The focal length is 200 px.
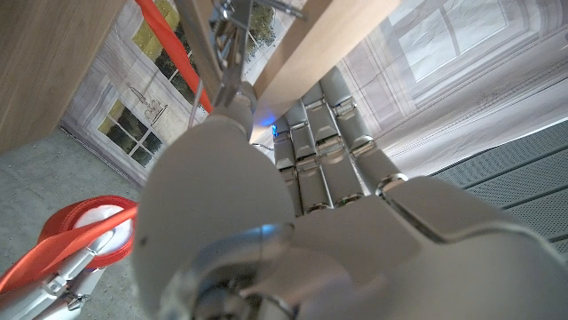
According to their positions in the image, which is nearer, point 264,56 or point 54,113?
point 264,56

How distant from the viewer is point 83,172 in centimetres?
77.1

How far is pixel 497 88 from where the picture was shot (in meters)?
0.470

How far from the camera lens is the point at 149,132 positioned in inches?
27.20

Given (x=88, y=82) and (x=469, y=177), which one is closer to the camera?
(x=88, y=82)

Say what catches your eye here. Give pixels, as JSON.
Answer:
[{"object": "wooden bar", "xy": [310, 49]}]

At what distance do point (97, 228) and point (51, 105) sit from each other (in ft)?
2.129

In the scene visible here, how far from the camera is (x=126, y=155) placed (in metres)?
0.760

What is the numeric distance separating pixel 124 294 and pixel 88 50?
2.403 ft

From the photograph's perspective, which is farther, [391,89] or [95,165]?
[95,165]

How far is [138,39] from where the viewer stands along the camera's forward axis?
54.4 centimetres

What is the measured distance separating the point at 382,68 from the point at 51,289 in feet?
2.200

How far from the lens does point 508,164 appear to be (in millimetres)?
1094

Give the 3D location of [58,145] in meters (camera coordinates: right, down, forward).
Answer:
(-0.833, -0.067, 0.743)

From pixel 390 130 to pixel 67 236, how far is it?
676 mm

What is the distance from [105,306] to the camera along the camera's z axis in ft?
2.148

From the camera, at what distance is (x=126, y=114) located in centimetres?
66.9

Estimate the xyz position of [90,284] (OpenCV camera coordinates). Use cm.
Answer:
(-25.9, 15.0, 27.0)
